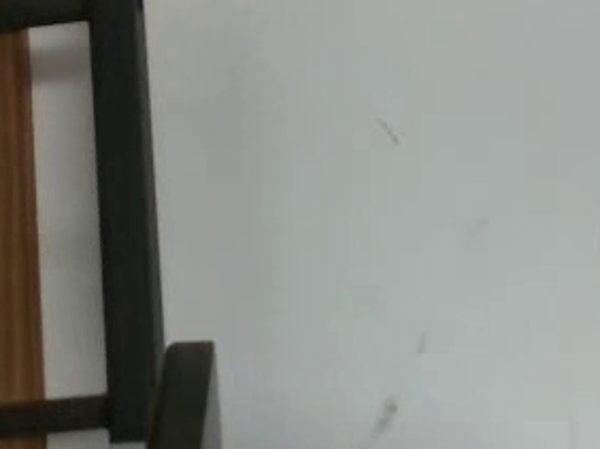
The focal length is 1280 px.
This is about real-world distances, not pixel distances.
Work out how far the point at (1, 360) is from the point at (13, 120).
8.5 cm
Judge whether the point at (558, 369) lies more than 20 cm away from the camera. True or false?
True
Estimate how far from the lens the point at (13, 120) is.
43.0 cm
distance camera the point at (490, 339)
41.1 cm
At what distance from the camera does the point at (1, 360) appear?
39.3 cm
